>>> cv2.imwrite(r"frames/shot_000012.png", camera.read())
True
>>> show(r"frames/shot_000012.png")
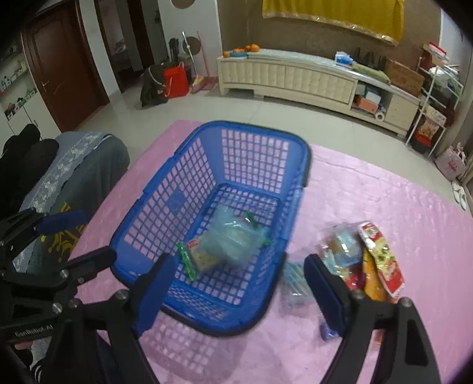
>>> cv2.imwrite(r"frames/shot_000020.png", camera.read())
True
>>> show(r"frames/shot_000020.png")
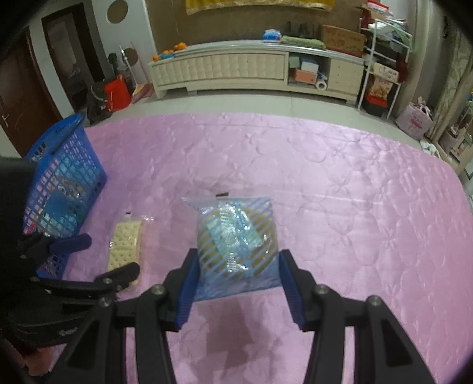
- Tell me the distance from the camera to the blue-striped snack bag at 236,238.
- 0.123 metres
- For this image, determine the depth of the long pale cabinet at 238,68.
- 1.196 metres
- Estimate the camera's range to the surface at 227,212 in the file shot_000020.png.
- 0.136 metres
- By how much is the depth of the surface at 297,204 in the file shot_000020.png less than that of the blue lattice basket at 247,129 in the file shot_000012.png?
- 0.055 metres
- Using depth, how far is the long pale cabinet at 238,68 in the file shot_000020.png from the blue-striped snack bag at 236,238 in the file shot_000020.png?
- 1.436 metres
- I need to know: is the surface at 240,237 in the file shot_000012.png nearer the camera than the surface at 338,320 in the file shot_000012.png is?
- no
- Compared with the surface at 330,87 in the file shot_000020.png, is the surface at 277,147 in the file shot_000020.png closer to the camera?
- yes
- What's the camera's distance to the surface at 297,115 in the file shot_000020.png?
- 1.099 metres
